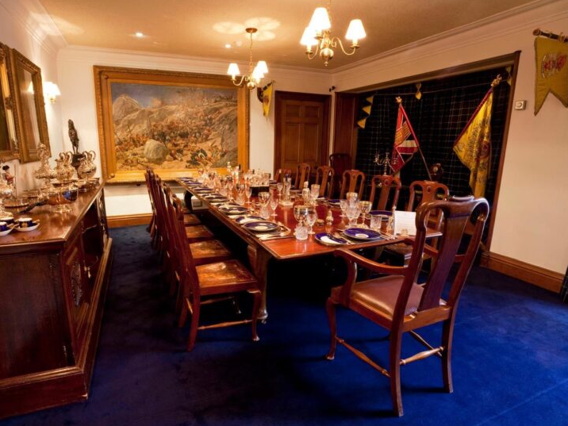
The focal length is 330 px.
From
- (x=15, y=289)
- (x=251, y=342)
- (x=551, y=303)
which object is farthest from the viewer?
(x=551, y=303)

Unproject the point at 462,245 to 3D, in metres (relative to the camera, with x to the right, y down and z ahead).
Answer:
(2.41, 0.44, 4.44)

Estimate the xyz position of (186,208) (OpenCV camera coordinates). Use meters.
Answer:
(-1.34, -0.07, 4.42)

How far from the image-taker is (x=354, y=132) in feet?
20.6

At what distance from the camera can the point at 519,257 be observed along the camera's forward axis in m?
3.40

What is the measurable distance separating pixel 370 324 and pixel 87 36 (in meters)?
4.63

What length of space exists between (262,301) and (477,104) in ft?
13.9

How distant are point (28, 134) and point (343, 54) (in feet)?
13.3

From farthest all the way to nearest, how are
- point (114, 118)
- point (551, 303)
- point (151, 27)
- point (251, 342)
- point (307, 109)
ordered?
point (307, 109) → point (114, 118) → point (151, 27) → point (551, 303) → point (251, 342)

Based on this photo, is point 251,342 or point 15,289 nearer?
point 15,289

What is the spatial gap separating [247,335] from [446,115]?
15.3ft

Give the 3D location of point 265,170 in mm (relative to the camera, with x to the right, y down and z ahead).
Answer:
(-343, -779, 5920)

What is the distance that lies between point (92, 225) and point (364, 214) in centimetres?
237

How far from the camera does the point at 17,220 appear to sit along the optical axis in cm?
169

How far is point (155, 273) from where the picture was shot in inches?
128

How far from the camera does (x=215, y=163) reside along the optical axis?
5.57 m

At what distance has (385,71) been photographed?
4949mm

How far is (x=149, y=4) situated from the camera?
3.08m

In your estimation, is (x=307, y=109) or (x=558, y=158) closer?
(x=558, y=158)

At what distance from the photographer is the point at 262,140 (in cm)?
578

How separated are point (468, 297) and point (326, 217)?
1581 millimetres

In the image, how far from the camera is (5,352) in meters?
1.51

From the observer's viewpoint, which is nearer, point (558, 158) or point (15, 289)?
point (15, 289)
